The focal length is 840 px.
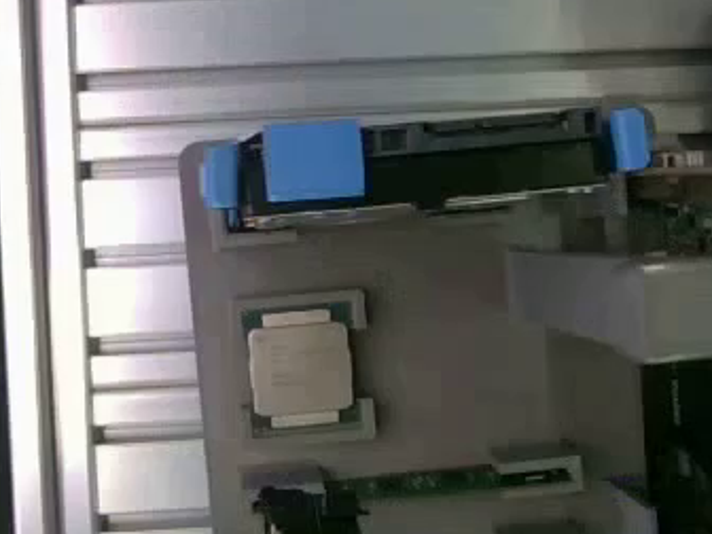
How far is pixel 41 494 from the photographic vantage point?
35.6 centimetres

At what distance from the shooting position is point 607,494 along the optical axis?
369 mm

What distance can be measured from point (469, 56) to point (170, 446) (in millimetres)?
219

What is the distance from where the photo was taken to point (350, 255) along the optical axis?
13.94 inches

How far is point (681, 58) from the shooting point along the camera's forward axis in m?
0.382

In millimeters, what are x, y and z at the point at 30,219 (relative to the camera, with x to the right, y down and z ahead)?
(-143, -21, 353)

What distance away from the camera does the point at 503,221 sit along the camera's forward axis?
0.360 m

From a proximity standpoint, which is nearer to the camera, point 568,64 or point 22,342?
point 22,342

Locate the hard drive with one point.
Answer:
(422, 162)

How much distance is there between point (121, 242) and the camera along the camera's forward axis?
364mm

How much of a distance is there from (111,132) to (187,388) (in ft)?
0.395

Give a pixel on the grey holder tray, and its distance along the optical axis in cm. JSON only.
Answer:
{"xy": [441, 327], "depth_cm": 36.0}

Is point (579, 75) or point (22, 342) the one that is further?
point (579, 75)

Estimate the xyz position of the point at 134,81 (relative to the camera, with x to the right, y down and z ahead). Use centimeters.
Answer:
(-10.2, -8.6, 37.2)

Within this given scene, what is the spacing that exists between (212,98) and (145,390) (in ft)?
0.444

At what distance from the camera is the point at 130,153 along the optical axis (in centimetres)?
36.7

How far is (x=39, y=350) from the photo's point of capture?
357mm

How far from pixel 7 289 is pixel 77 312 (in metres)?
0.032
